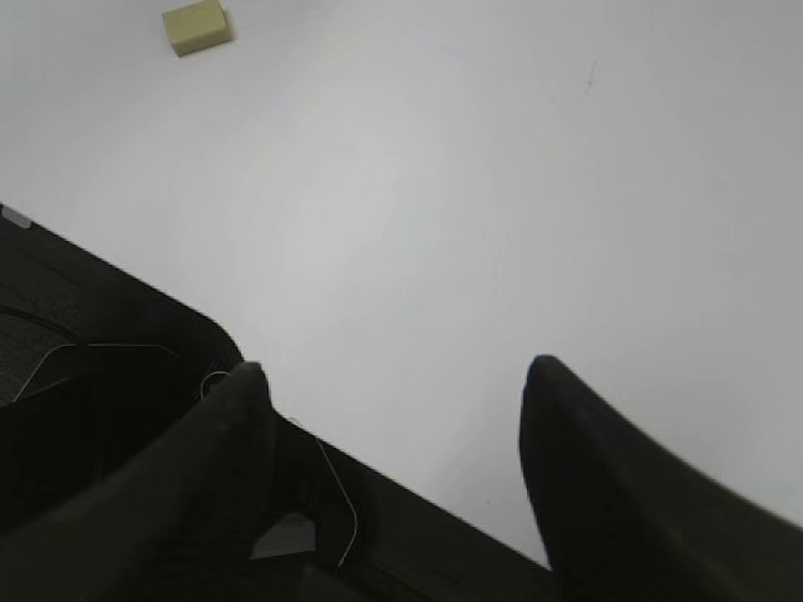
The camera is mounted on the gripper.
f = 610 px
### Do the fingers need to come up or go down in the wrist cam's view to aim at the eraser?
up

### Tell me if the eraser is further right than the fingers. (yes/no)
no

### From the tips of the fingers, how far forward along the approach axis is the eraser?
26.0cm

